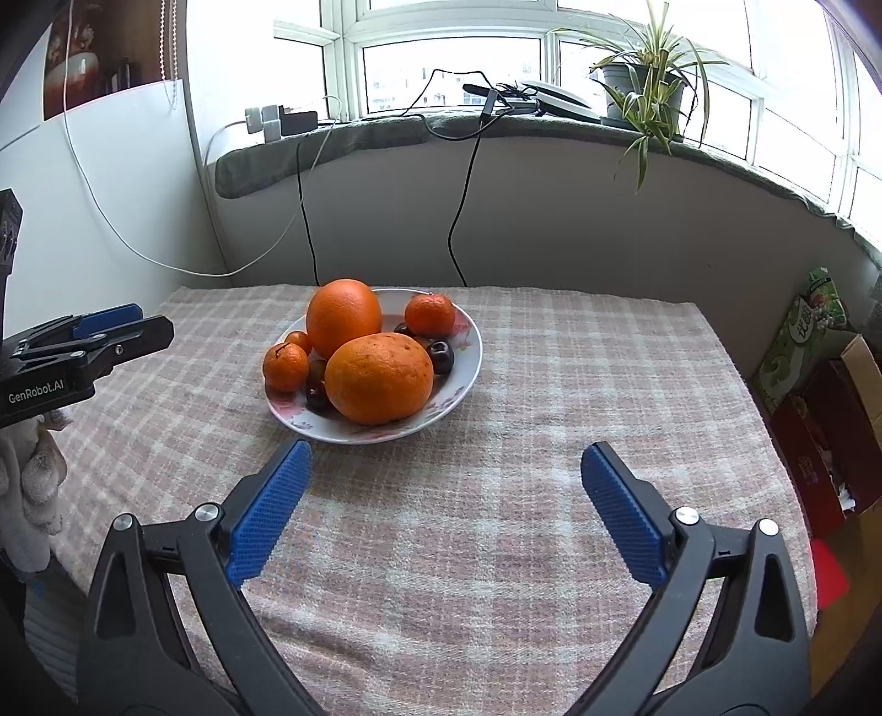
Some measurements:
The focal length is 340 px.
Input: Please check if the somewhat bigger tangerine at pixel (378, 379)'s width goes beyond 16 centimetres. Reply YES or NO.
Output: NO
Input: depth from camera for the potted plant
A rough figure will do. Say it as you would aloud.
Output: twenty-four centimetres
Input: Checking: how far is the white flowered plate at pixel (292, 411) from the somewhat bigger tangerine at pixel (378, 379)? A rough figure will do. Say it as you would aloud.
Output: eight centimetres
